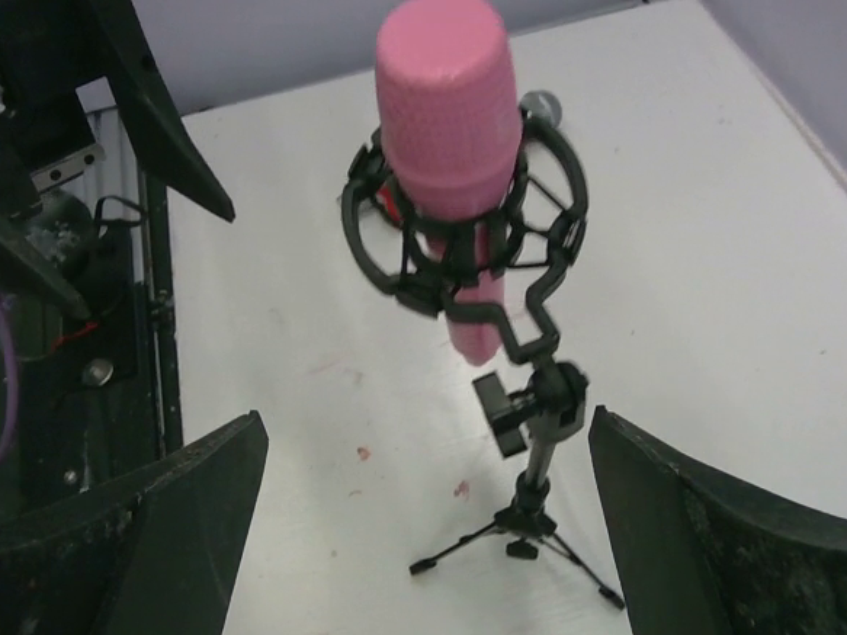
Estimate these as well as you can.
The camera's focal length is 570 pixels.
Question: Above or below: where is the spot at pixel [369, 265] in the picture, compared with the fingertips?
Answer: above

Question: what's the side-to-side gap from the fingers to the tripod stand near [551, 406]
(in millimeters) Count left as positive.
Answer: -40

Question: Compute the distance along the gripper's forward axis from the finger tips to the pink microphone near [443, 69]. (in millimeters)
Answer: 69

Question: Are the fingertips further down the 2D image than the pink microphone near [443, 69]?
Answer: yes

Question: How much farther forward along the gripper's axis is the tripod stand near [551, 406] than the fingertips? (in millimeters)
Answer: 27

